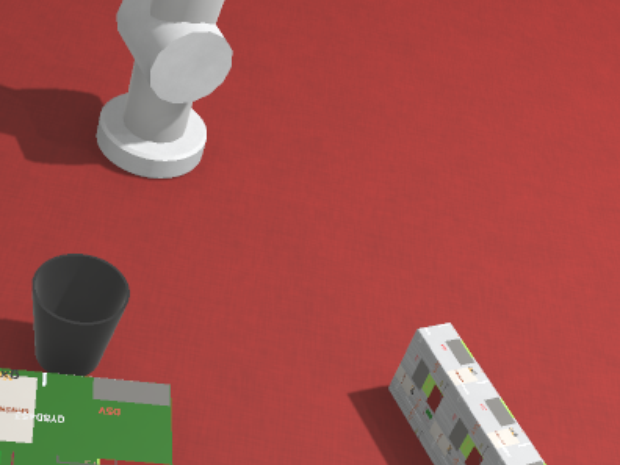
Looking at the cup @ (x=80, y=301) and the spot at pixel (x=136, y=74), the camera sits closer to the cup @ (x=80, y=301).
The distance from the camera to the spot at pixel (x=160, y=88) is 1.30 m.
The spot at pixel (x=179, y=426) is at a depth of 1.13 m.
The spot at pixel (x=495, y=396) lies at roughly 1.14 m from the camera.
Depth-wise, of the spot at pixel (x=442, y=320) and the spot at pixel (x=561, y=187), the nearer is the spot at pixel (x=442, y=320).
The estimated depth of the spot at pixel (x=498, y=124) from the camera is 1.67 m.
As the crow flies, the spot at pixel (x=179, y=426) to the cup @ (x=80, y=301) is 0.16 m.
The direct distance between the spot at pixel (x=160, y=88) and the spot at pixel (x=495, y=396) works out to 0.49 m.
